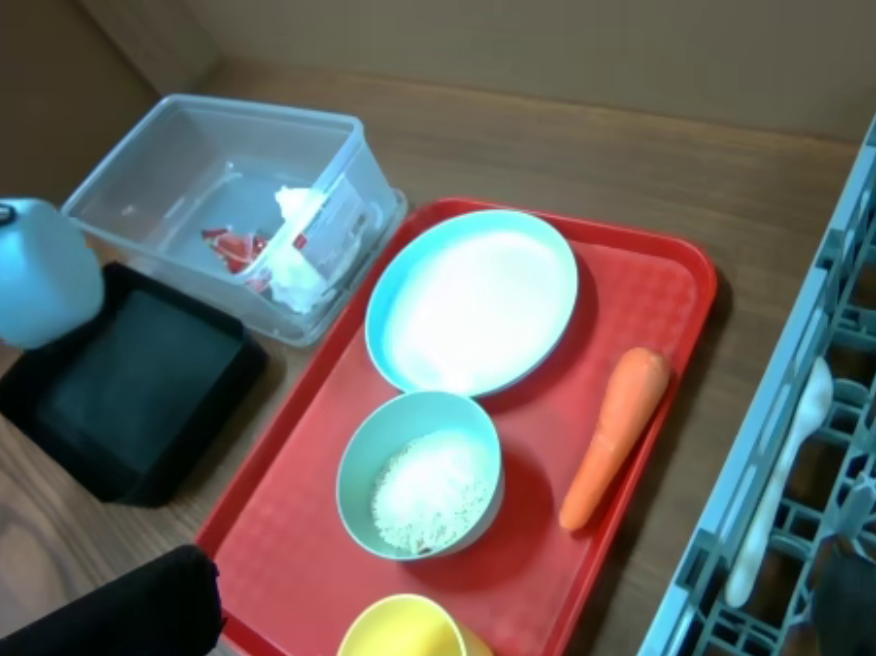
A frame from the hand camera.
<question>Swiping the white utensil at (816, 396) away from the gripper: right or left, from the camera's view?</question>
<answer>right</answer>
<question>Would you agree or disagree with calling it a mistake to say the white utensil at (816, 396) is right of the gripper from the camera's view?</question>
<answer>disagree</answer>
